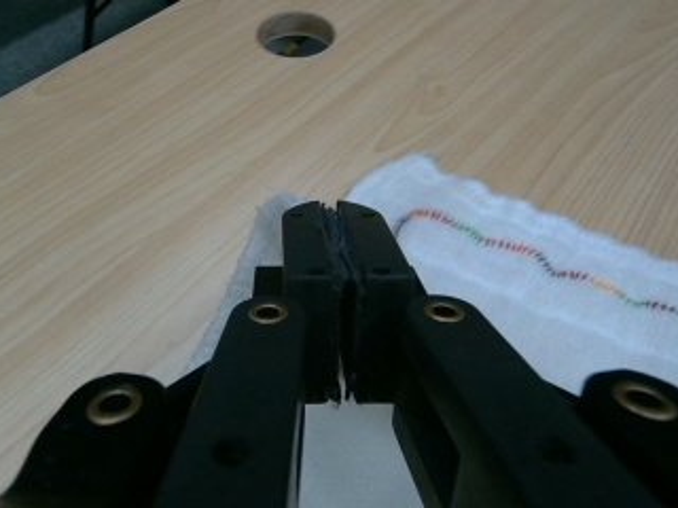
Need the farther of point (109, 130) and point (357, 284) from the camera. Point (109, 130)
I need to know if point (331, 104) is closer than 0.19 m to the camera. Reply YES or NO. NO
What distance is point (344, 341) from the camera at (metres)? 0.091 m
